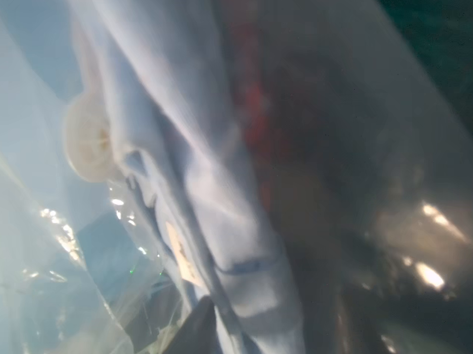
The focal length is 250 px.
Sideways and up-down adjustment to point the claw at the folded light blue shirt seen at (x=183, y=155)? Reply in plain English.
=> In the wrist camera view, aligning the jaws with the folded light blue shirt seen at (x=183, y=155) takes a move of 0.028 metres left and 0.058 metres up.
